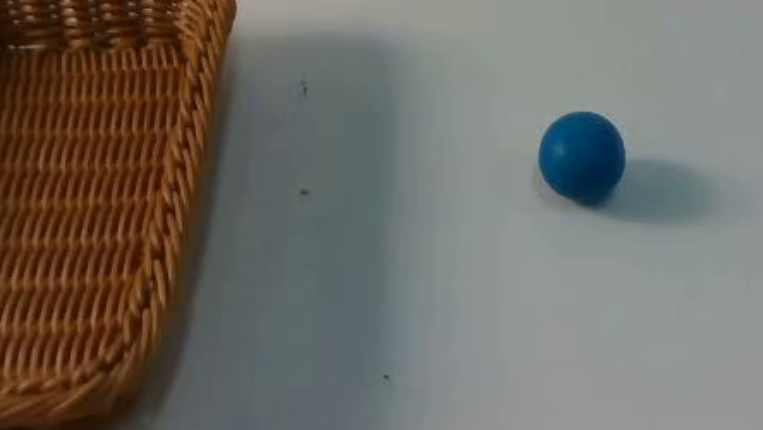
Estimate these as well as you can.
Question: Not the length, the width: how wide is the small blue ball near [579, 153]? Give it in cm. Round it. Tell me briefly.
Answer: Somewhere near 4 centimeters.

Question: Work out how far the rectangular woven brown wicker basket near [78, 153] is from the camera's viewpoint. Give it in cm. Round it. Tell me briefly.
Answer: I'd estimate 53 centimeters.

